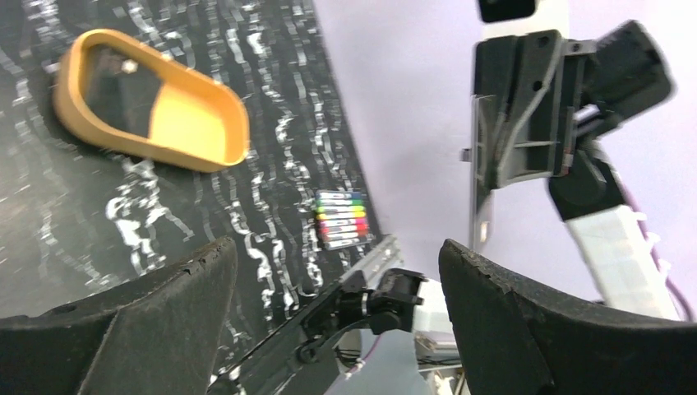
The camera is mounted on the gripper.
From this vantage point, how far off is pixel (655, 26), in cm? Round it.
That's 54 centimeters.
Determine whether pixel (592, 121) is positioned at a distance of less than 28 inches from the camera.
yes
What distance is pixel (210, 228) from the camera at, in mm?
419 millimeters, roughly.
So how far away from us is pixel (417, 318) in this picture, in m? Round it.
Approximately 0.50 meters.
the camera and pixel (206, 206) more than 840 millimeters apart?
no
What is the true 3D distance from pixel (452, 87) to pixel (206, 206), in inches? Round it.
My estimate is 21 inches.
